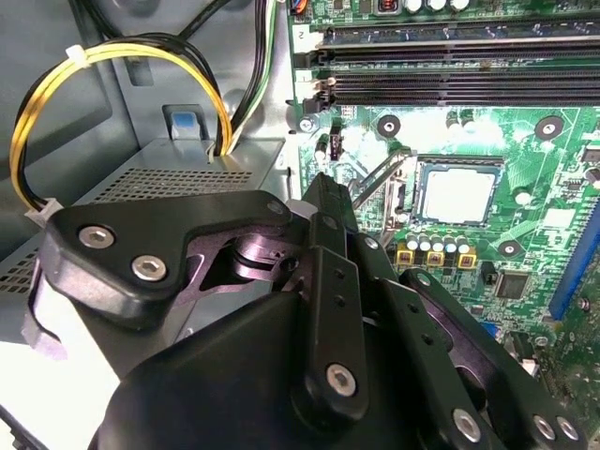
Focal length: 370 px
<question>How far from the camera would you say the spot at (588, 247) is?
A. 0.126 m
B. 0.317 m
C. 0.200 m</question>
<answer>C</answer>
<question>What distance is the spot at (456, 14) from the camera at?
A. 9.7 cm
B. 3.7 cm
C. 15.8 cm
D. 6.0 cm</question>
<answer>C</answer>
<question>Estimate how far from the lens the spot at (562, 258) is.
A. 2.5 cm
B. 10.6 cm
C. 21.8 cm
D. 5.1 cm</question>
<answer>C</answer>
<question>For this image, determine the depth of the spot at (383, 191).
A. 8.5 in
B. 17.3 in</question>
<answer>A</answer>
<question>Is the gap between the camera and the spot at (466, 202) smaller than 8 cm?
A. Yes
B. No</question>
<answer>B</answer>
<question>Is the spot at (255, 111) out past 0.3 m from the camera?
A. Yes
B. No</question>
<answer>B</answer>
